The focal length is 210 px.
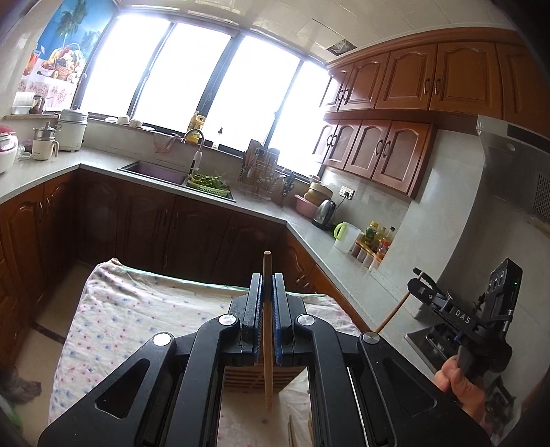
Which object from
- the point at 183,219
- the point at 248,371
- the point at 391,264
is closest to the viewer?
the point at 248,371

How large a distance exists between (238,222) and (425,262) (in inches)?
42.28

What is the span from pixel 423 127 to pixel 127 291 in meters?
1.397

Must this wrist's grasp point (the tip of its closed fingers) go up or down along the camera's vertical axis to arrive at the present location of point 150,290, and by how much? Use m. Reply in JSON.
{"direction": "down", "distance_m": 0.129}

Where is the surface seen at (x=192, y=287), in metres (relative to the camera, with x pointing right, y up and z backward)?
(-0.194, -0.166, -0.534)

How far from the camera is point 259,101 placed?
1.732 meters

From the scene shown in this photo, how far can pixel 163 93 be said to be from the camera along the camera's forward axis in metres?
1.481

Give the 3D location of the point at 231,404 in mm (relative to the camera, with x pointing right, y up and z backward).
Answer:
(-59, -320, -274)

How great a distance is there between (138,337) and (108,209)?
1077mm

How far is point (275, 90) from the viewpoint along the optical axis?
1.722 metres

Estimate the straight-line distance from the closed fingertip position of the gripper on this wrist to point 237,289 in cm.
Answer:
49.2

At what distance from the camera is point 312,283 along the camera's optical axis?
983 millimetres

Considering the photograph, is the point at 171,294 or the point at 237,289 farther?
the point at 237,289

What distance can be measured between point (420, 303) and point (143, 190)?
1541mm

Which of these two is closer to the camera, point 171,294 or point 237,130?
point 171,294

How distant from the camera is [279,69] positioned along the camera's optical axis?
164.2 centimetres

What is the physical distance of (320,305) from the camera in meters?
0.685

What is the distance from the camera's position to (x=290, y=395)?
1.083 feet

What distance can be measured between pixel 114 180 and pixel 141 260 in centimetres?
56.6

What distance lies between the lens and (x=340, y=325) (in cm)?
60.9

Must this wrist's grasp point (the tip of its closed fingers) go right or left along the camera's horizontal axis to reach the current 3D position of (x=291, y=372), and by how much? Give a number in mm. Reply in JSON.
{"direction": "right", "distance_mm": 47}

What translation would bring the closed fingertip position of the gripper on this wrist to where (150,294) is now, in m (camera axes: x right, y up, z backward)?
(-0.280, -0.135, -0.316)

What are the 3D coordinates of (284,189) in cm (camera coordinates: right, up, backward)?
(16.0, 29.0, -170.9)

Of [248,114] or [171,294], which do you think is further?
[248,114]

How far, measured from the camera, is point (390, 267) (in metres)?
0.925

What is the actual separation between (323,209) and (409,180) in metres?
0.746

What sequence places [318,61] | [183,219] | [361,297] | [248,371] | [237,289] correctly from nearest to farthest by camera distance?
[248,371] < [237,289] < [361,297] < [183,219] < [318,61]
